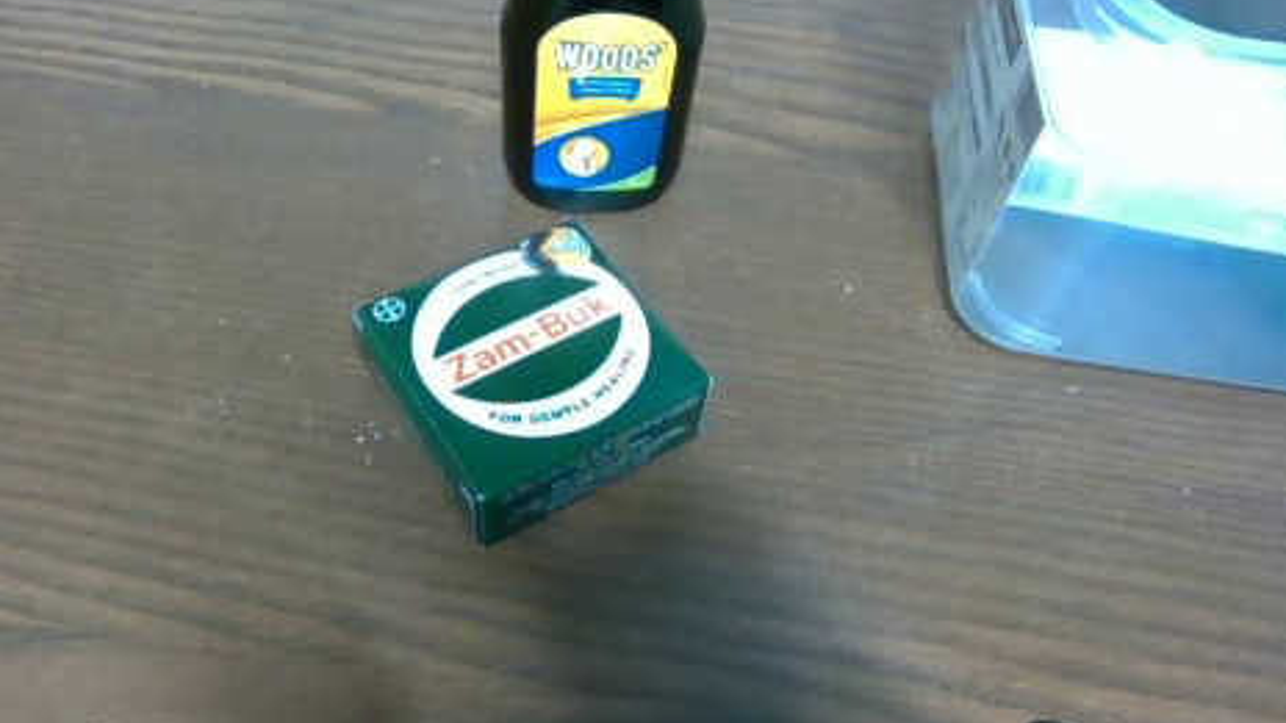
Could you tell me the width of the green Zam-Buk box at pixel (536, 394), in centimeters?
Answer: Approx. 6.3 centimeters
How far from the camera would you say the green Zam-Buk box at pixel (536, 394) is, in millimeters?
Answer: Approx. 207 millimeters
